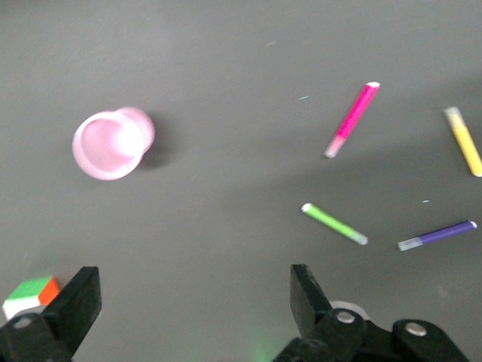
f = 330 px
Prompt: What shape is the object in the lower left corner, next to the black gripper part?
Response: It is shaped like a cube.

Prompt: Does the pink marker located at x=352, y=119 lie left or right of the jaws?
Response: right

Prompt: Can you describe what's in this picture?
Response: A pink cup, four colourful markers and a cube with coloured faces are spread on a grey surface, with black gripper parts along the bottom edge.

Prompt: Depth reading at the pink cup located at x=112, y=144, in centimetres? Number only.
Response: 52.8

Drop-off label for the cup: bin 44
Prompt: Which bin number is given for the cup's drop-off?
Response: The cup's drop-off is bin 44.

Prompt: Horizontally speaking, is the pink cup located at x=112, y=144 right of the tool tip?
Response: no

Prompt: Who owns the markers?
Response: Can't tell from the photo.

